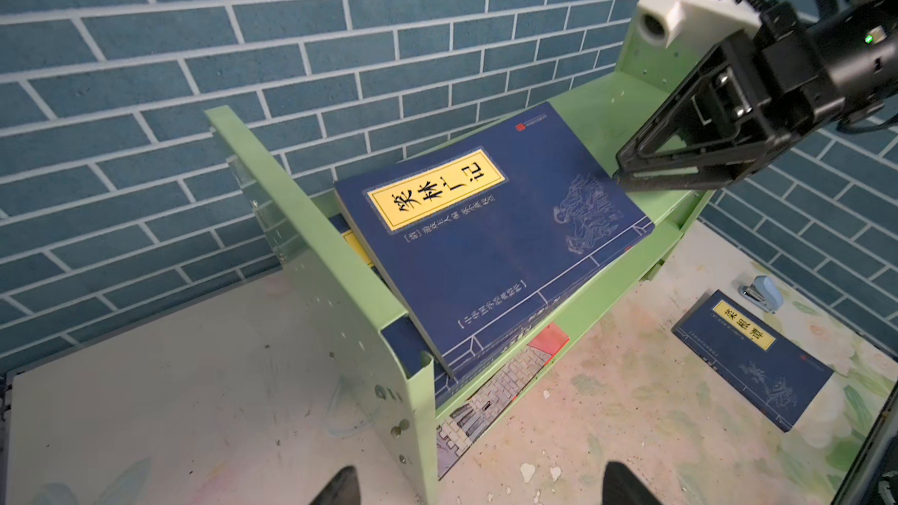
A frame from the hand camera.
The forward offset of the back book at [494, 221] from the gripper's fingertips along the approach axis is 16.8 centimetres.
With respect to the fingers, the back book at [494, 221] is located on the right.
To line the gripper up with the back book at [494, 221] in its own frame, it must move 1.4 centimetres up.
